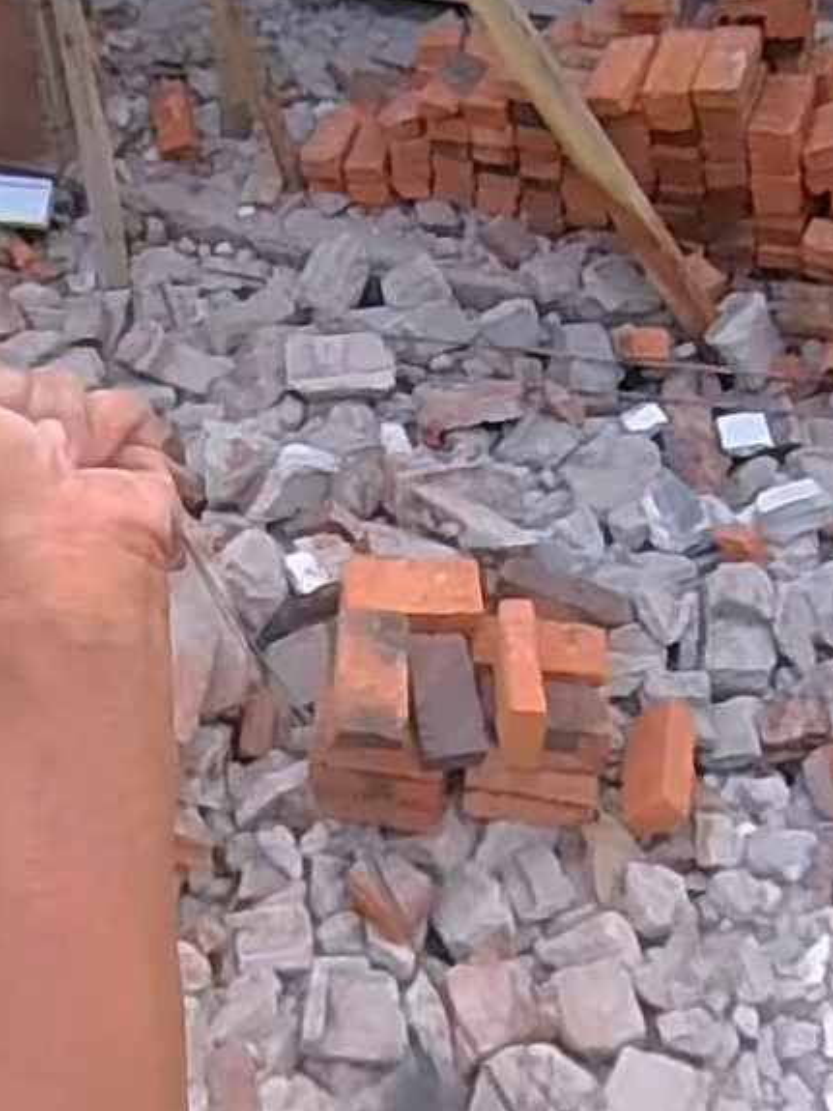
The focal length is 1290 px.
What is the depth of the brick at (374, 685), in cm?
139.6
